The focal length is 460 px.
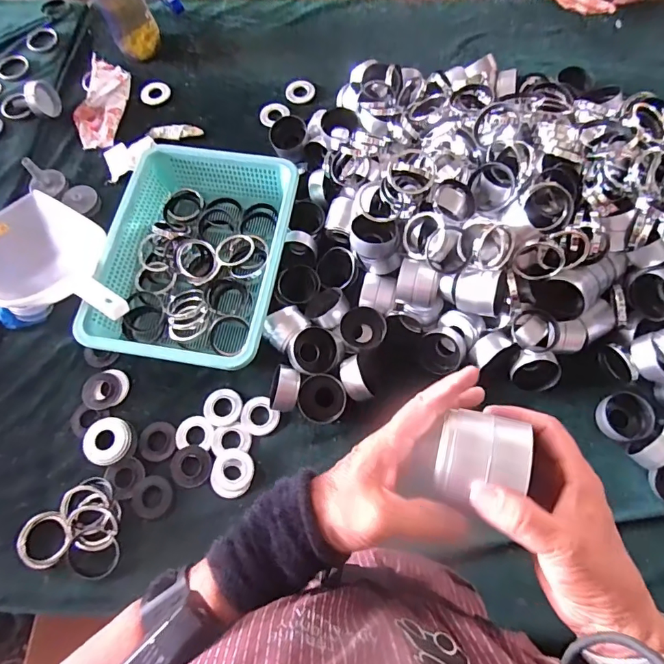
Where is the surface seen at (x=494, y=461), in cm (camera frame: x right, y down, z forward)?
(10.4, 8.3, 29.3)

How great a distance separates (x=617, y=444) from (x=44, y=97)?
3.786ft

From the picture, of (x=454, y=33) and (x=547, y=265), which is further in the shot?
(x=454, y=33)

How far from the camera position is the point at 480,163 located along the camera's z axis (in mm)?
672

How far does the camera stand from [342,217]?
756 mm

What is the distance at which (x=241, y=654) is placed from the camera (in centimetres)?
23.8

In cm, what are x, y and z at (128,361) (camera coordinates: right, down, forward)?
(-33.3, 4.8, 75.0)

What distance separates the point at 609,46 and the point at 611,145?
1.542 feet

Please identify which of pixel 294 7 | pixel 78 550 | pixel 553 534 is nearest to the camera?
pixel 553 534

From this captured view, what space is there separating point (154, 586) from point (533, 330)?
0.580 metres

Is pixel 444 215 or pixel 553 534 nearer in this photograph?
pixel 553 534

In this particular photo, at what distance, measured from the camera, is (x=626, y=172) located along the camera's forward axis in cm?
62.1

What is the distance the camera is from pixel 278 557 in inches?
11.47

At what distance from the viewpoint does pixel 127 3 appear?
2.710 feet

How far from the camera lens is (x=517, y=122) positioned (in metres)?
0.643

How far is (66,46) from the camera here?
0.935m

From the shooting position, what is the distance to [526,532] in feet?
0.879

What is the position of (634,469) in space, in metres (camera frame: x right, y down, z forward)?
(0.428, 0.195, 0.649)

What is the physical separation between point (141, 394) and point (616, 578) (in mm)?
650

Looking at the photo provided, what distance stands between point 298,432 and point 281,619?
17.03 inches

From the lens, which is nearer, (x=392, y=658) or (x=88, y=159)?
(x=392, y=658)

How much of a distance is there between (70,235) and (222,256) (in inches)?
9.74

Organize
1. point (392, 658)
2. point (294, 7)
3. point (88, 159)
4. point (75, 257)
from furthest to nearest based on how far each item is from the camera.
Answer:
point (294, 7) → point (88, 159) → point (75, 257) → point (392, 658)
